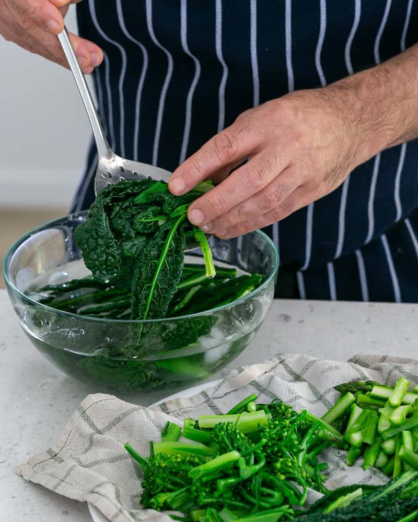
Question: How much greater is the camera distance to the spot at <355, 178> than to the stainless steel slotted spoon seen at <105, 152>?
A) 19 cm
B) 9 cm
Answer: A) 19 cm

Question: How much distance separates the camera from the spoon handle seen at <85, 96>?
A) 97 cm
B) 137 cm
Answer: A) 97 cm

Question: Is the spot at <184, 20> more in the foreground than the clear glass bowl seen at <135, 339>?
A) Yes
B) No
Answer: B) No

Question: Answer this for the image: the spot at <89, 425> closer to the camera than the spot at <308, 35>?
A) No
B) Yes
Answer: B) Yes

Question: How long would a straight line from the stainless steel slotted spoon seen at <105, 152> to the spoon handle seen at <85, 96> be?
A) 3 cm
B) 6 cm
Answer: B) 6 cm

